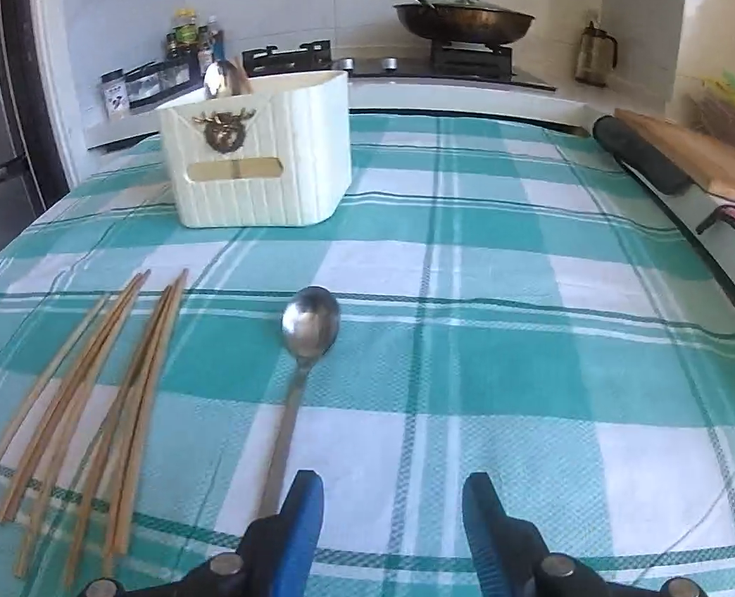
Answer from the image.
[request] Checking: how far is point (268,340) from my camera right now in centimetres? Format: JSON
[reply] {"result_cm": 26.3}
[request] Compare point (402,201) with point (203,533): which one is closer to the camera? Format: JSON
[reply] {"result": "point (203,533)"}
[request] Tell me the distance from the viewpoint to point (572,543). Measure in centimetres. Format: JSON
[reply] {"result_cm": 14.8}
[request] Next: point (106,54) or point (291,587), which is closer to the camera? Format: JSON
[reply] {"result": "point (291,587)"}
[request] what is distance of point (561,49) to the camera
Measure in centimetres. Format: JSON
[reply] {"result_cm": 106.0}
